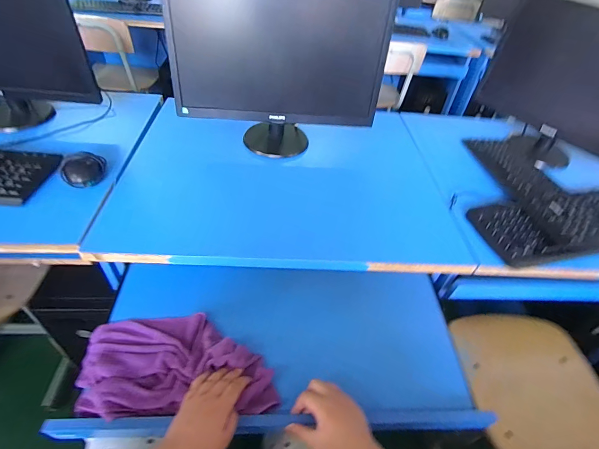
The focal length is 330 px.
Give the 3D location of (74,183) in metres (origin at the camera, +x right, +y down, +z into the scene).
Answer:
(-0.425, -0.077, 0.624)

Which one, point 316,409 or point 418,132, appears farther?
point 418,132

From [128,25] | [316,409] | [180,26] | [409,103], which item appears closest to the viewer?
[316,409]

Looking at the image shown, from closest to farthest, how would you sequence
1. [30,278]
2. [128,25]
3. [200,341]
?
[200,341] < [30,278] < [128,25]

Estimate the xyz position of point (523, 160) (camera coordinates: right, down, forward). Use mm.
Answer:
(550, -157, 815)

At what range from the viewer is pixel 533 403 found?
79.1cm

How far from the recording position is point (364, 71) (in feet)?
2.407

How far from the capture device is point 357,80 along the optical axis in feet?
2.439

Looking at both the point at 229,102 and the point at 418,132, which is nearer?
the point at 229,102

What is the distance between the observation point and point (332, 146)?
0.856m

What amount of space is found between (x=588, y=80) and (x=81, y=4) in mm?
1920

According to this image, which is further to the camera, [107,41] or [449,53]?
[449,53]

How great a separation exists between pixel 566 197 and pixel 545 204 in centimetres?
7.1

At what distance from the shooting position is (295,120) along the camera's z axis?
31.01 inches

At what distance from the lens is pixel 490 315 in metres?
0.987

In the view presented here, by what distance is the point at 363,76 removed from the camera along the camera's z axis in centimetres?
73.9

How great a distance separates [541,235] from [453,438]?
0.714 metres

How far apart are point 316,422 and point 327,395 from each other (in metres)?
0.039

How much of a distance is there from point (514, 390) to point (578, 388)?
16.5 centimetres

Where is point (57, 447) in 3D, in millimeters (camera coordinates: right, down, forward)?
(-755, 697, 1035)

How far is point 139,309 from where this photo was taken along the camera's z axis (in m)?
0.634

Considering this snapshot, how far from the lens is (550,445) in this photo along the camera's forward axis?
2.429ft

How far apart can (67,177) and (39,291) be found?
1.384 feet
